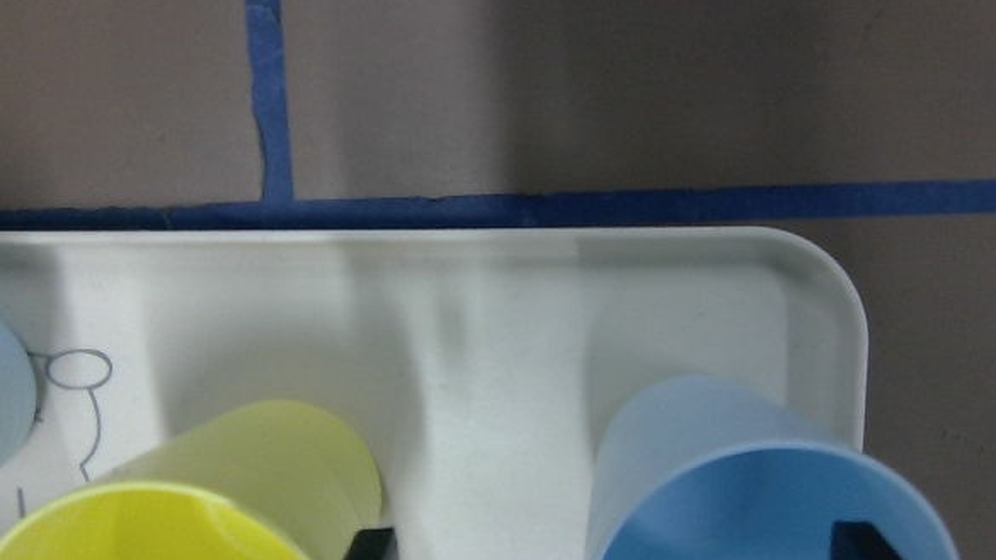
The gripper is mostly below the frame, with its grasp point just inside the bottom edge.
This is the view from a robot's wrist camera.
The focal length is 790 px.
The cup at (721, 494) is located 8.6 centimetres from the end effector's fingertips.
